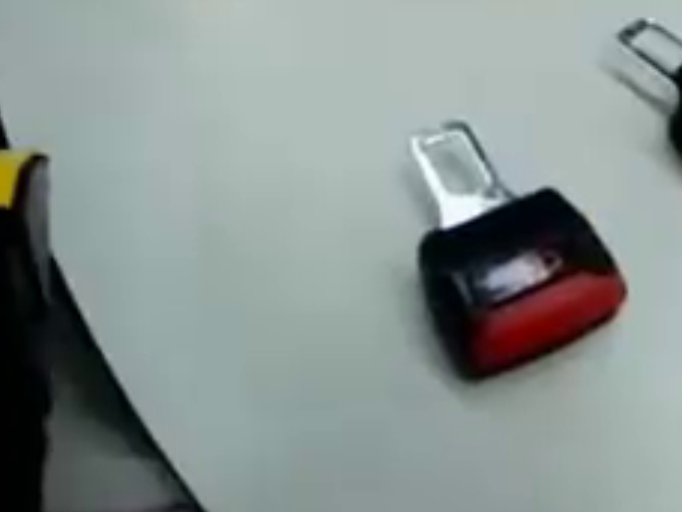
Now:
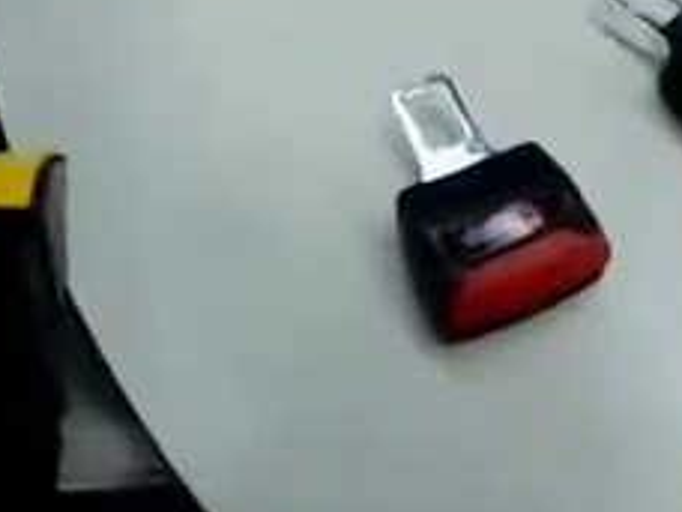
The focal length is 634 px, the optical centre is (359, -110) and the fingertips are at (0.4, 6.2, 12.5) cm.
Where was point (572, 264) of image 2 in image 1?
[590, 304]
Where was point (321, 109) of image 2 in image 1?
[340, 153]
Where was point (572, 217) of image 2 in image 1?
[590, 259]
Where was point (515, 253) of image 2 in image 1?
[535, 295]
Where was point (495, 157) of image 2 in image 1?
[514, 202]
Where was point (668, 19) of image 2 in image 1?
[678, 65]
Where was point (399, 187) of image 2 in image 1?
[420, 232]
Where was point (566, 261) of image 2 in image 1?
[584, 302]
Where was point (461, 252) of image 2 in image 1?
[483, 295]
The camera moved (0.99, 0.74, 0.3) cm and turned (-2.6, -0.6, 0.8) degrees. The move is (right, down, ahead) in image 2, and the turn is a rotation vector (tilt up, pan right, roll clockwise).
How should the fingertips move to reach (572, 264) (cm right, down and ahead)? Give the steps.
Same point in image 1: (590, 304)
Lens distortion: too large to triangulate
Depth by eye ≈ 13.8 cm
Right of the camera ≈ 5.6 cm
Down from the camera ≈ 9.8 cm
From the fingertips = (right, down, depth) − fingertips = (5.6, 9.8, 13.8) − (0.4, 6.2, 12.5) = (5.2, 3.6, 1.3) cm
Would the fingertips close on that exact spot? no
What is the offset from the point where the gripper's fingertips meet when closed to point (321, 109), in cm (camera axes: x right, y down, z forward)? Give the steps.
Same point in image 1: (340, 153)
Lens distortion: large, but it has little effect on this depth
With the camera's turn undone = (340, 153) rotated by (2.6, 0.6, -0.8) degrees = (350, 120)
Parallax in x = 350 − 321 = 29 px
Pixels from centre = 350 − 359 = -9 px
Depth = (focal length × move right − pixels from centre × move ahead) ÷ parallax = (634 × 0.99 − (-9) × 0.3) ÷ 29 = (627.66 − (-2.7)) ÷ 29 = 630.36 ÷ 29 = 21.7 cm
Right of the camera ≈ -1.4 cm
Down from the camera ≈ 7.9 cm
From the fingertips = (right, down, depth) − fingertips = (-1.4, 7.9, 21.7) − (0.4, 6.2, 12.5) = (-1.8, 1.7, 9.2) cm
Would the fingertips close on that exact spot? no
